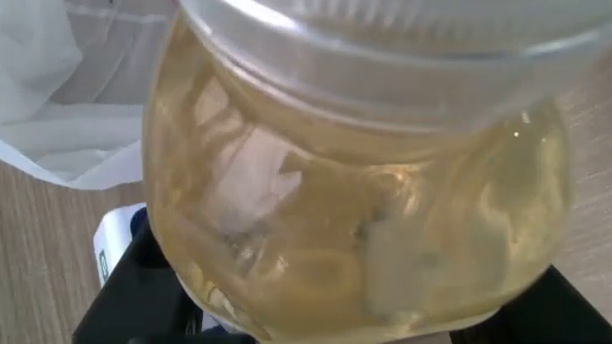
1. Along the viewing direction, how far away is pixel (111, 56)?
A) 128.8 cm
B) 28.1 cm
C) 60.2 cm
B) 28.1 cm
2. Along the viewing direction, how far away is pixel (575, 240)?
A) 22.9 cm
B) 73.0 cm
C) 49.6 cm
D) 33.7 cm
D) 33.7 cm
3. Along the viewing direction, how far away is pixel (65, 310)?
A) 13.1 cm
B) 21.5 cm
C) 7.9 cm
B) 21.5 cm
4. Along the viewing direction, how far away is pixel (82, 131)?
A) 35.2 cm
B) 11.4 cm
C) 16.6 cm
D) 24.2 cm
D) 24.2 cm
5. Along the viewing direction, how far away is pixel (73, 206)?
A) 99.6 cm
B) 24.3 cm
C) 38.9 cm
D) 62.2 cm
B) 24.3 cm
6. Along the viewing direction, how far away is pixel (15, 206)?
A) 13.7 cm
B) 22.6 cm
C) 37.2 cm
B) 22.6 cm
